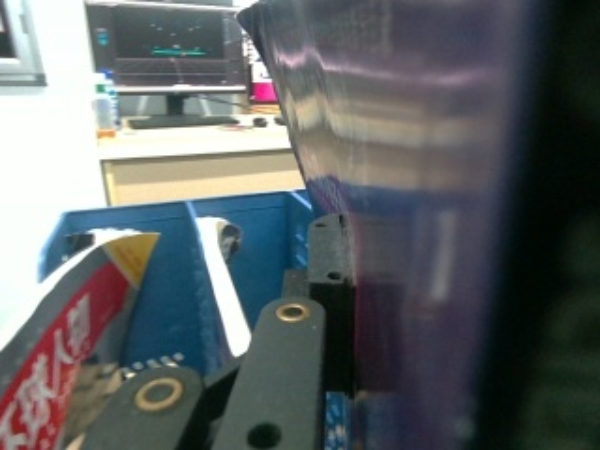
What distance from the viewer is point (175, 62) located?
1728mm

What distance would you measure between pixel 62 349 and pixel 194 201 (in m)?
0.141

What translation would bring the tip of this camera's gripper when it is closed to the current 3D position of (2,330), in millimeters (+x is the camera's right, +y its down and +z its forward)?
(-122, 31, 38)

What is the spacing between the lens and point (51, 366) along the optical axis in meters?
0.184

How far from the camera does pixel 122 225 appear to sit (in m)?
0.297

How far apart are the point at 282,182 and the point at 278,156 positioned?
0.108 metres

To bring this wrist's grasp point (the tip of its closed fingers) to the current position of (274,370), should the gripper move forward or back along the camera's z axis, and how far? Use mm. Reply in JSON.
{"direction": "back", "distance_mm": 51}

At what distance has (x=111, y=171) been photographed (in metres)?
1.393

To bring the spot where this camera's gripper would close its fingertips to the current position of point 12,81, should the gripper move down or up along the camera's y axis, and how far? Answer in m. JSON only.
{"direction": "up", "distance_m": 0.422}

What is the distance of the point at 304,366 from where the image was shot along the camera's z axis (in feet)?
0.208

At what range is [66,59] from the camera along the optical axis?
1.249 meters

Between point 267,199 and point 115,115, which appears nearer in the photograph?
point 267,199

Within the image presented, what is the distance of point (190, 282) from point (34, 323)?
0.542 ft

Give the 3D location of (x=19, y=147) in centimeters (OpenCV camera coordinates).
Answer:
(-84.5, -23.5, 125.3)

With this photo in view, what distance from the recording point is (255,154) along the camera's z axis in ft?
5.145

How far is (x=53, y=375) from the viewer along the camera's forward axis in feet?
0.612

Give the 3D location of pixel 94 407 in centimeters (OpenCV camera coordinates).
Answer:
(-12.4, 11.1, 25.0)

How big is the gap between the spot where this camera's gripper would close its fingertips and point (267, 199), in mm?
226

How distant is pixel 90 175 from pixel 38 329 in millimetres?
1338

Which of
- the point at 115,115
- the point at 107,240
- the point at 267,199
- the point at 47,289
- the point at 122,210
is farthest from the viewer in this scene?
the point at 115,115

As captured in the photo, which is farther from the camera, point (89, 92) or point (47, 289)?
point (89, 92)

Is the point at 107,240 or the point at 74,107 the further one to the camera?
the point at 74,107

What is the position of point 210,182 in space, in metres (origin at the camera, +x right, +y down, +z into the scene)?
(-0.331, -0.158, 1.536)

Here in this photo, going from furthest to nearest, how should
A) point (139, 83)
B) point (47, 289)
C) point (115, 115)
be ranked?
1. point (139, 83)
2. point (115, 115)
3. point (47, 289)

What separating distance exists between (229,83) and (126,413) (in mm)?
1908

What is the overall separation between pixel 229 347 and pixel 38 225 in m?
1.432

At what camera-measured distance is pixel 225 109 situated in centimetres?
194.8
